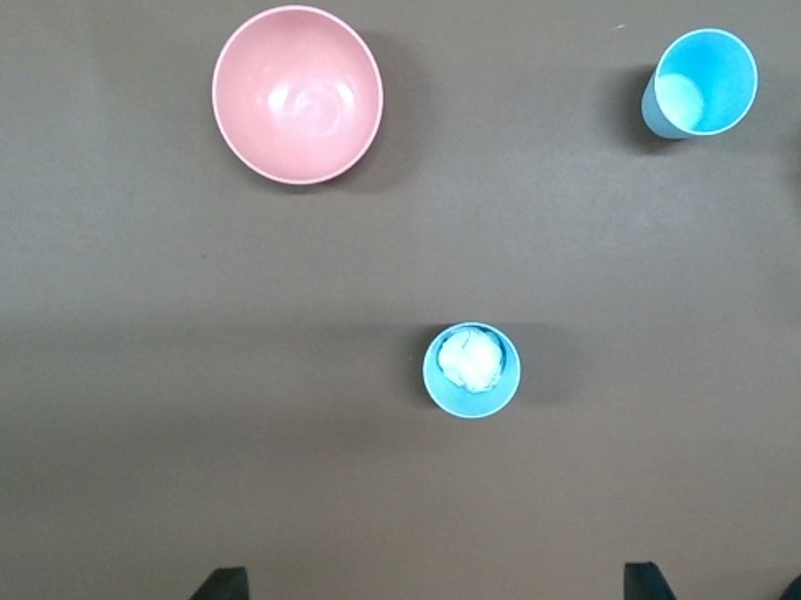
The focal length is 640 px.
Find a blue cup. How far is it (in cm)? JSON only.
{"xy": [701, 87], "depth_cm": 53.2}
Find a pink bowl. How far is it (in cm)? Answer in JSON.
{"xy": [296, 76], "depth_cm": 52.8}
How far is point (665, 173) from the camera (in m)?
0.56
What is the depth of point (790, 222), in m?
0.56
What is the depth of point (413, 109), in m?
0.55
